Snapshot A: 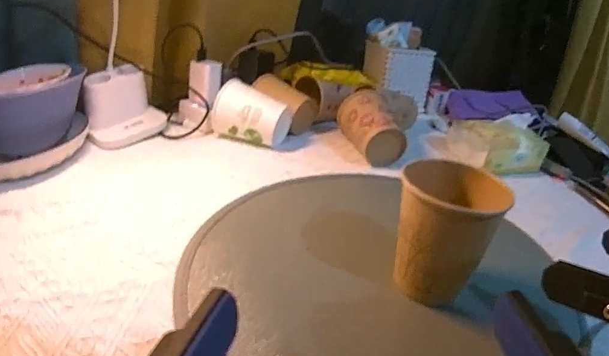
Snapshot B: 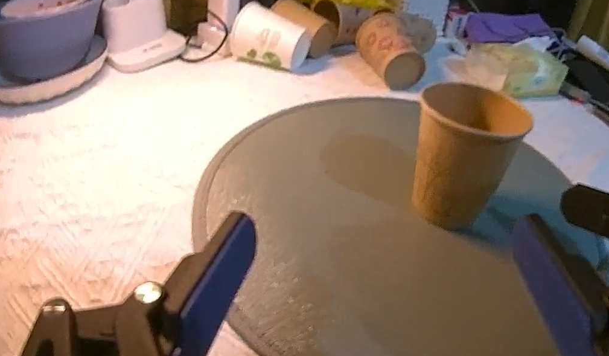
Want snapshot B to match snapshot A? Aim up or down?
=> Up
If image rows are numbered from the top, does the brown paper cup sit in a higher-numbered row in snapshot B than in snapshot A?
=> No
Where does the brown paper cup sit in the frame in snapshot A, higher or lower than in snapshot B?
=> Lower
